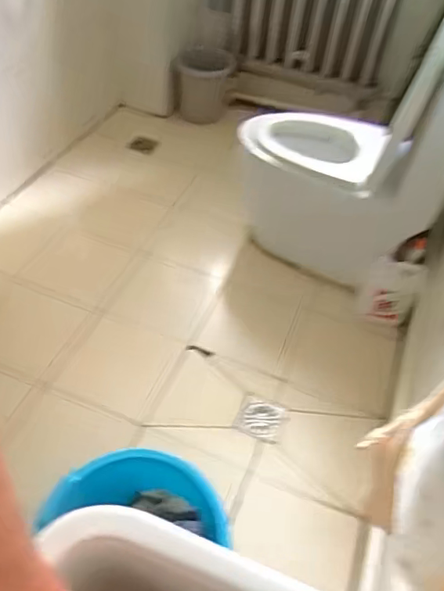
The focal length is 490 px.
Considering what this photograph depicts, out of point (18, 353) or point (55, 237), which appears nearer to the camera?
point (18, 353)

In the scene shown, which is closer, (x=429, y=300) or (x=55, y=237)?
(x=429, y=300)

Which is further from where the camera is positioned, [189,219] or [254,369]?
[189,219]

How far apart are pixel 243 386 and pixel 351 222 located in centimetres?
66.9

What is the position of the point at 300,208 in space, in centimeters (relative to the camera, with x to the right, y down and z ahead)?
(26.3, -29.3, 166.8)

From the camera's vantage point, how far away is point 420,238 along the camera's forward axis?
58.18 inches

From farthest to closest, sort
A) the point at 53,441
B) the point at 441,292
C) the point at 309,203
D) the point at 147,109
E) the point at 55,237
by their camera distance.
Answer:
the point at 147,109 → the point at 55,237 → the point at 309,203 → the point at 441,292 → the point at 53,441

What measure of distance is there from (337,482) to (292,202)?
2.928 feet

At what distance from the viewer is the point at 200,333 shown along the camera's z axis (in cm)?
150.5

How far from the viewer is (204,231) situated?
71.80 inches

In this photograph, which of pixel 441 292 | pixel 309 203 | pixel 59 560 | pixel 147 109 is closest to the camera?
pixel 59 560

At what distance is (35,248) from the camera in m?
1.848

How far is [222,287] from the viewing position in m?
1.666

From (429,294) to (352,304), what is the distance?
0.797 feet

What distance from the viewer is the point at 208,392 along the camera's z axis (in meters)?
1.389

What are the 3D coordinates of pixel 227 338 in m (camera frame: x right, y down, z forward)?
(0.017, 0.131, 1.508)

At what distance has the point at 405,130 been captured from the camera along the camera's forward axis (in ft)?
4.814

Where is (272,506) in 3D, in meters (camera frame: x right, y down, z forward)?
(0.124, 0.516, 1.200)

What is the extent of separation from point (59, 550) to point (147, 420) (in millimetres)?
942

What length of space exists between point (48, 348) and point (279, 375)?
0.674 meters

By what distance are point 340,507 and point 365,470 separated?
112 millimetres

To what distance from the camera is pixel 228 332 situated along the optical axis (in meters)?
1.522

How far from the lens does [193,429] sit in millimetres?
1309
